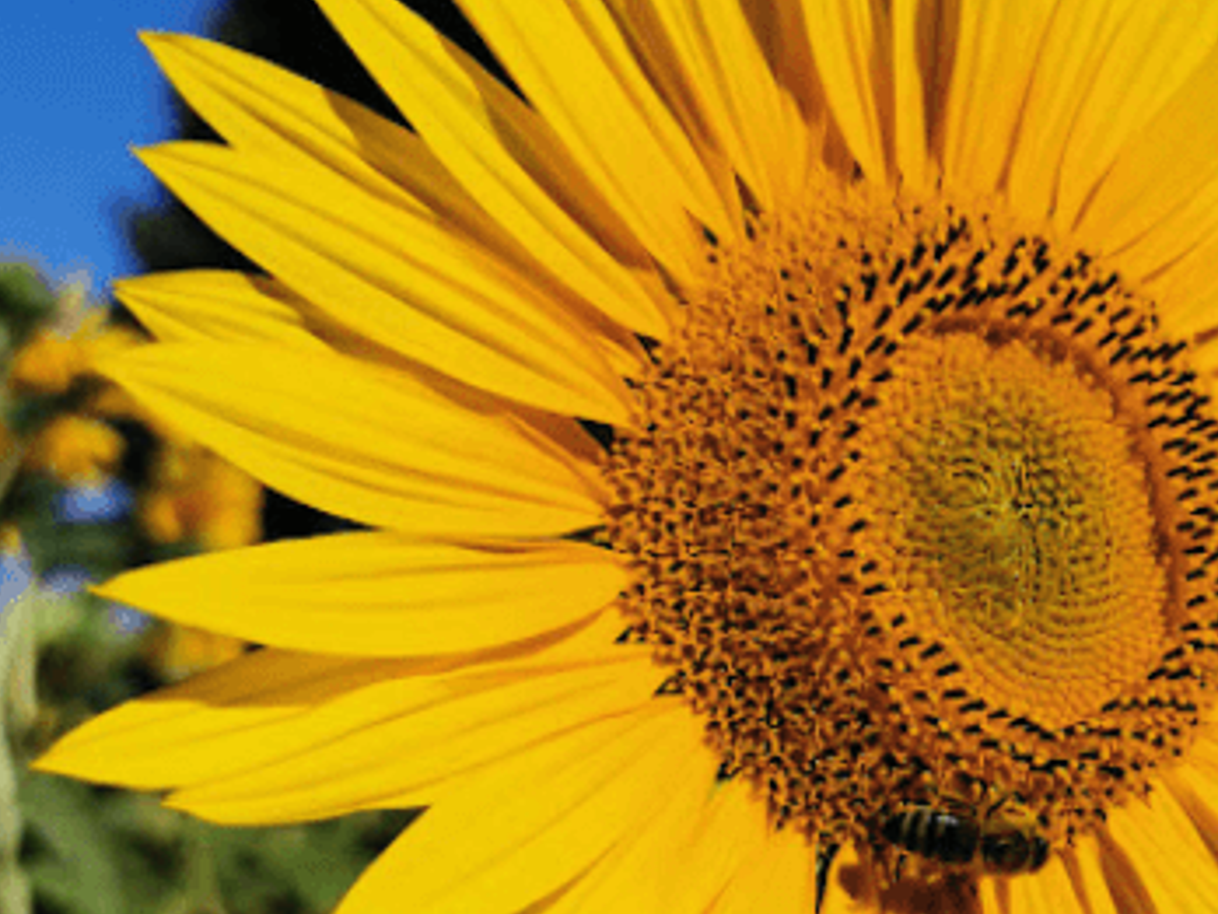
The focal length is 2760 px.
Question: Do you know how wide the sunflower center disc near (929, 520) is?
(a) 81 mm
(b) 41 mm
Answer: a

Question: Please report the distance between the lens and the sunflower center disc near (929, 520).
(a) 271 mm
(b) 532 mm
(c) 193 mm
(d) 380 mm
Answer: d

